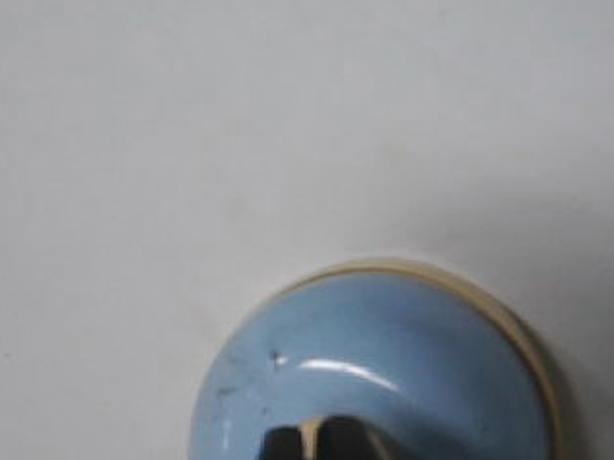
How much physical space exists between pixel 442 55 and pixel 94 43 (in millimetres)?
69

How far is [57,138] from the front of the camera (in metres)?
0.192

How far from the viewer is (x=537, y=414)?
151 mm

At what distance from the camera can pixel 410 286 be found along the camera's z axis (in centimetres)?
15.0

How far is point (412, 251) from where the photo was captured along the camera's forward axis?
0.582ft

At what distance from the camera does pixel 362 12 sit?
180mm

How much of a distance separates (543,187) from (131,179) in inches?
3.11

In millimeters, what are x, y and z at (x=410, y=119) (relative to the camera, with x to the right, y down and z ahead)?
(19, -21, 178)

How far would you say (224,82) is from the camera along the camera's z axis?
186 mm

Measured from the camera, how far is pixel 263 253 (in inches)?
7.21

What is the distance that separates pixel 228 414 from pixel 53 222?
2.67 inches

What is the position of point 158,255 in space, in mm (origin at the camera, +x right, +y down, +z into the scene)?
(-29, 5, 187)

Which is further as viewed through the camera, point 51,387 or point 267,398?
point 51,387

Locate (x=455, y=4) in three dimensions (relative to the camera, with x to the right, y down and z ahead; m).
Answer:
(0.027, -0.042, 0.177)

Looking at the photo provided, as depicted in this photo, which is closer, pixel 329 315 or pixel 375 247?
pixel 329 315

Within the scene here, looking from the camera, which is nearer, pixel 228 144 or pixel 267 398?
pixel 267 398

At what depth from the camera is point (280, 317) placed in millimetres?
148

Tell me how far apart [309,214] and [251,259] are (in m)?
0.014

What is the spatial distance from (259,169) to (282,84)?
0.017 metres

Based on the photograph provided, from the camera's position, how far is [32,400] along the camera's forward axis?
192mm
